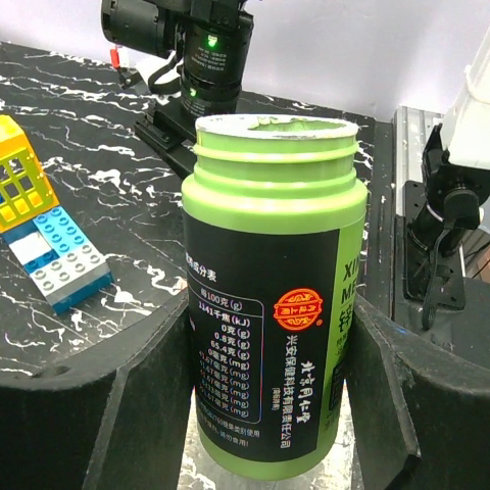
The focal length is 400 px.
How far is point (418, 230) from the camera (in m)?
0.49
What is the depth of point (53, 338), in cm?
38.5
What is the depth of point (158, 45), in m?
0.34
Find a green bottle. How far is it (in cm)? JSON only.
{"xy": [275, 198], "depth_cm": 8.7}
